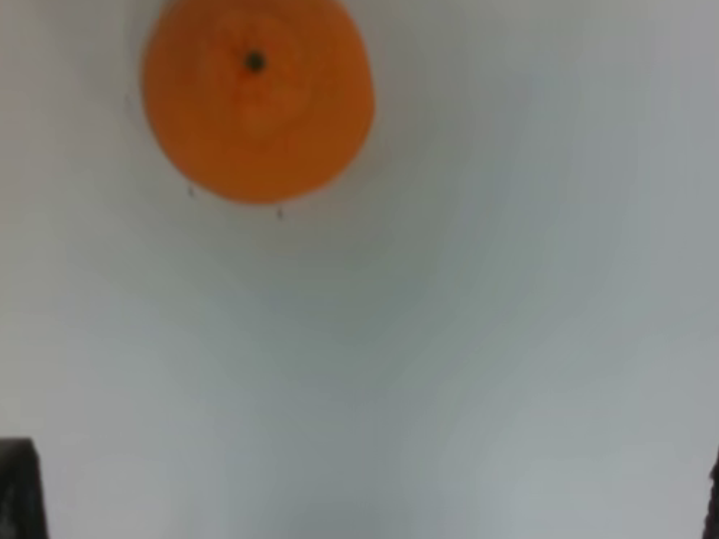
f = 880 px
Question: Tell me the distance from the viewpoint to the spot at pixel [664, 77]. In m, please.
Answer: approx. 0.34 m

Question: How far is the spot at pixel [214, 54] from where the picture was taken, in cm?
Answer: approx. 30 cm

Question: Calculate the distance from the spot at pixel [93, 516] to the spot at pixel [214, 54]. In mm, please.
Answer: approx. 188 mm

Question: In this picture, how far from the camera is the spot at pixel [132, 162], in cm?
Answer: approx. 34 cm

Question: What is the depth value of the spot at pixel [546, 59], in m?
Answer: approx. 0.34 m

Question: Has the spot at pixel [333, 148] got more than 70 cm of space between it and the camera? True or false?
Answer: false

